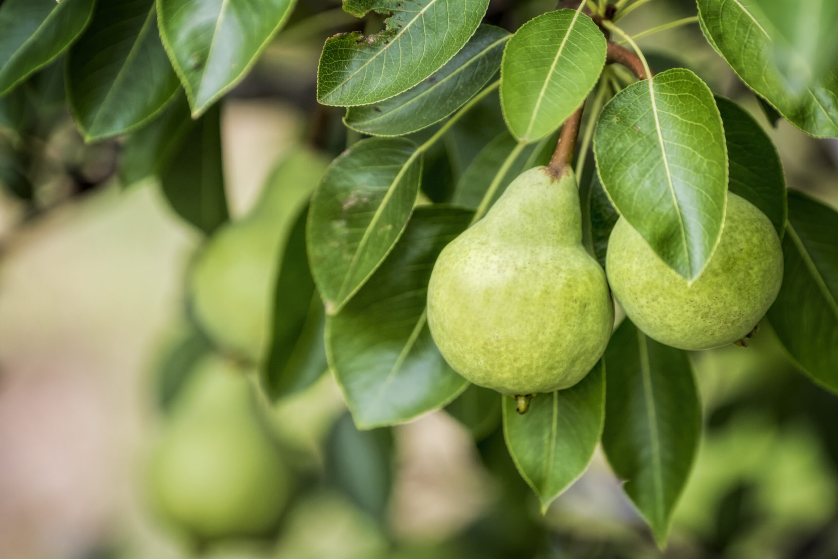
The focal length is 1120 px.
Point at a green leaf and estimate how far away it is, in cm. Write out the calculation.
Position in the image: (649, 422)
Edge pixels: (628, 318), (661, 545)
Size in pixels = √((661 − 628)² + (545 − 318)²) = 229 px
Physical size ≈ 9.5 cm
Distance from the camera = focal length × physical size ÷ size in pixels = 1120 × 9.5 ÷ 229 = 46.5 cm
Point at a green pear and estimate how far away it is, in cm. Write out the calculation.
Position in the image: (523, 292)
Edge pixels: (506, 393), (541, 167)
Size in pixels = √((541 − 506)² + (393 − 167)²) = 229 px
Physical size ≈ 7.5 cm
Distance from the camera = focal length × physical size ÷ size in pixels = 1120 × 7.5 ÷ 229 = 36.7 cm
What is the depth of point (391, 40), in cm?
37.8
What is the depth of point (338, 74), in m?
0.375
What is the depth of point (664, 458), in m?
0.463
